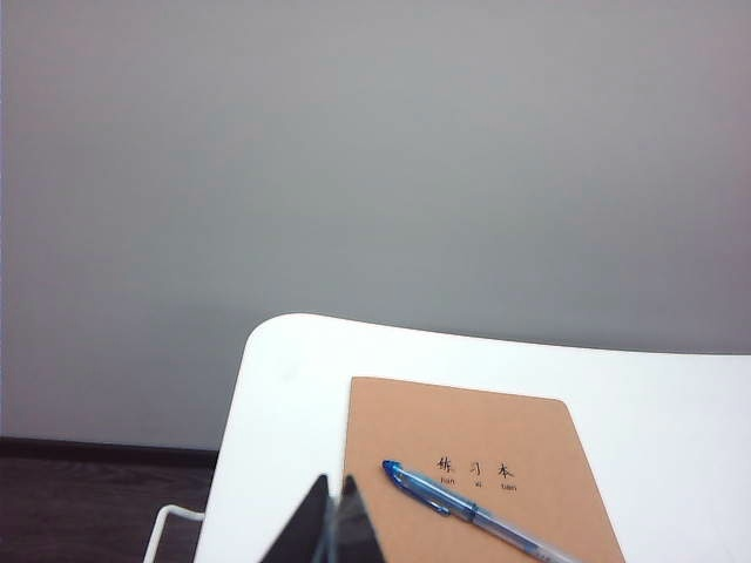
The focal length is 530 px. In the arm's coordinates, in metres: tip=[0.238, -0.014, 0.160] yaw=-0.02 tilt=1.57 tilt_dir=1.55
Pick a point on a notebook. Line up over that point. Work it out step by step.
Notebook: at (516, 445)
Spot straight below the gripper: below the image
Offset right in the image ≈ 0.123 m
Offset up in the image ≈ 0.227 m
Image right, in the arm's axes = (cos(yaw), sin(yaw)) = (cos(-0.02), sin(-0.02)) = (1.000, -0.020)
Image up, in the arm's axes = (-sin(yaw), cos(yaw)) = (0.020, 1.000)
Move = offset right * image right + offset up * image up = 0.123 * (1.000, -0.020) + 0.227 * (0.020, 1.000) = (0.128, 0.225) m
Goal = tip + move = (0.238, -0.014) + (0.128, 0.225) = (0.366, 0.211) m
Length of the move = sqrt(0.128^2 + 0.225^2) = 0.259 m
Lined up to begin with (within 0.02 m)? 0.259 >= 0.02, so no
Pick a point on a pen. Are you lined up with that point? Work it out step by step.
Pen: at (469, 513)
Spot straight below the gripper: below the image
Offset right in the image ≈ 0.079 m
Offset up in the image ≈ 0.160 m
Image right, in the arm's axes = (cos(yaw), sin(yaw)) = (cos(-0.02), sin(-0.02)) = (1.000, -0.020)
Image up, in the arm's axes = (-sin(yaw), cos(yaw)) = (0.020, 1.000)
Move = offset right * image right + offset up * image up = 0.079 * (1.000, -0.020) + 0.160 * (0.020, 1.000) = (0.082, 0.158) m
Goal = tip + move = (0.238, -0.014) + (0.082, 0.158) = (0.320, 0.144) m
Length of the move = sqrt(0.082^2 + 0.158^2) = 0.178 m
Lined up (within 0.02 m)? 0.178 >= 0.02, so no
